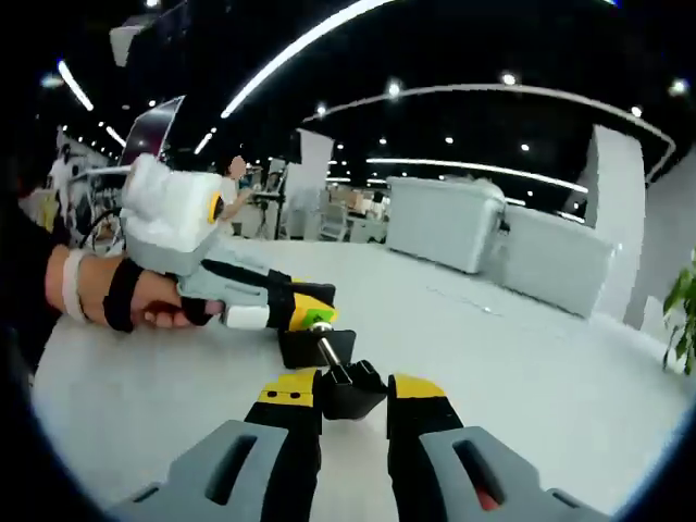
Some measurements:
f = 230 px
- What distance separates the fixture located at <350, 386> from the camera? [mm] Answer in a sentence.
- The fixture located at <350, 386> has a depth from the camera of 95 millimetres.
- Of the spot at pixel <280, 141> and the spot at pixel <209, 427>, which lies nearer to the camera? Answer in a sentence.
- In this photo, of the spot at pixel <280, 141> and the spot at pixel <209, 427>, the one closer to the camera is the spot at pixel <209, 427>.
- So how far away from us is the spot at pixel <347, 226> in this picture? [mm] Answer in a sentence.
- The spot at pixel <347, 226> lies at roughly 3510 millimetres from the camera.
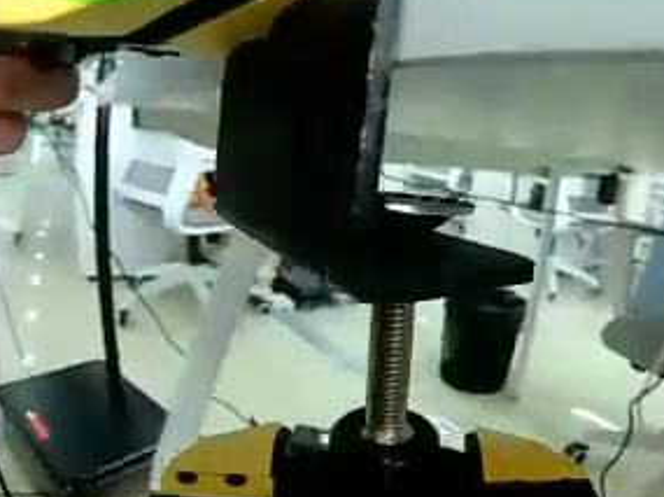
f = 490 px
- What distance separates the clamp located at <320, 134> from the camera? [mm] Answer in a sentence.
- The clamp located at <320, 134> has a depth from the camera of 55 millimetres.
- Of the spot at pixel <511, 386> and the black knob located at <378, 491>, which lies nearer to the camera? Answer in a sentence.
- In this photo, of the spot at pixel <511, 386> and the black knob located at <378, 491>, the one closer to the camera is the black knob located at <378, 491>.
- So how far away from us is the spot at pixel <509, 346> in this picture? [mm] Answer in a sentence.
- The spot at pixel <509, 346> lies at roughly 1400 millimetres from the camera.
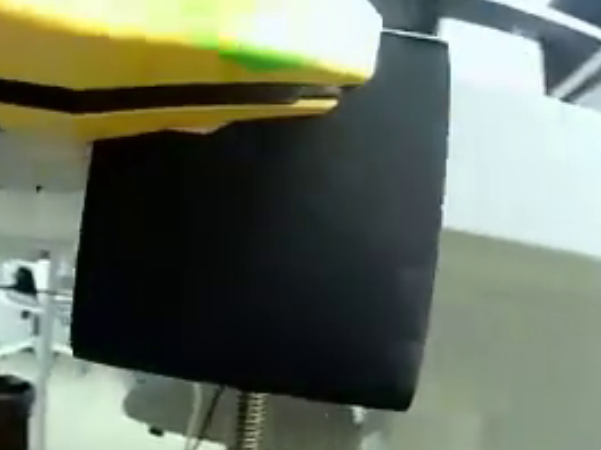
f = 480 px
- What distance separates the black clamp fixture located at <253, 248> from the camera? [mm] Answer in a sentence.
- The black clamp fixture located at <253, 248> has a depth from the camera of 63 millimetres.
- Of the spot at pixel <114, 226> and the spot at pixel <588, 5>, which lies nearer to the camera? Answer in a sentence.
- In this photo, of the spot at pixel <114, 226> and the spot at pixel <588, 5>, the one closer to the camera is the spot at pixel <114, 226>.
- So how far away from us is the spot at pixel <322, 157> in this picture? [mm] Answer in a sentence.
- The spot at pixel <322, 157> lies at roughly 64 millimetres from the camera.
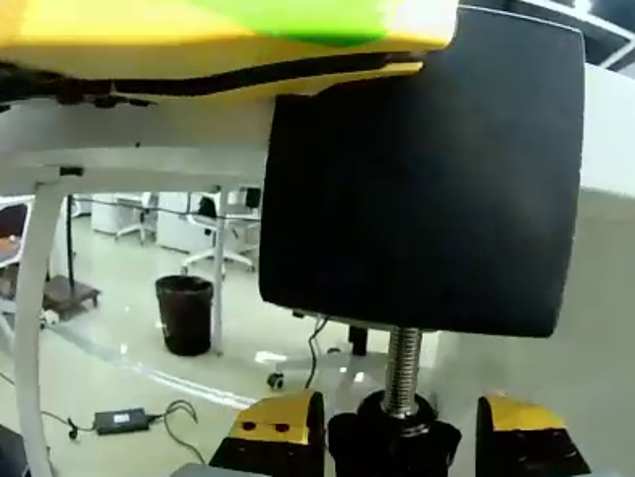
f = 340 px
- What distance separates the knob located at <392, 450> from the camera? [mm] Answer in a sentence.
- The knob located at <392, 450> has a depth from the camera of 75 millimetres.
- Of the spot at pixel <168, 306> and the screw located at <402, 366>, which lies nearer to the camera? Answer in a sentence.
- In this photo, of the spot at pixel <168, 306> and the screw located at <402, 366>, the one closer to the camera is the screw located at <402, 366>.
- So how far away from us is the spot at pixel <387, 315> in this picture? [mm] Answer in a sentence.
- The spot at pixel <387, 315> lies at roughly 55 millimetres from the camera.
